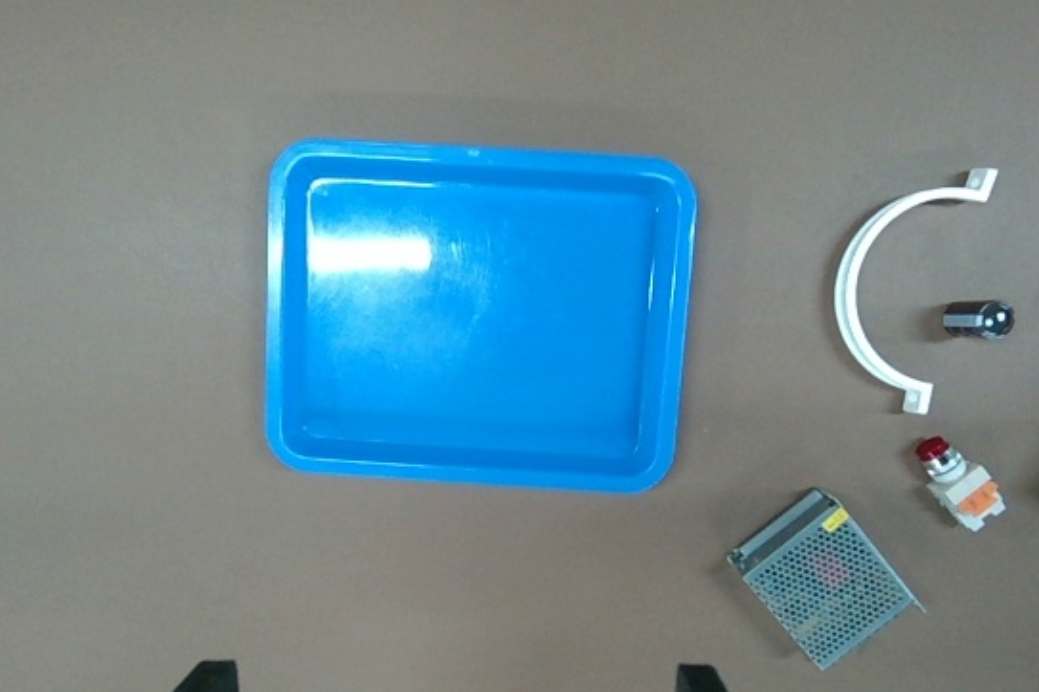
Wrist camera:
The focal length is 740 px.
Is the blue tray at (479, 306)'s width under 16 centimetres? No.
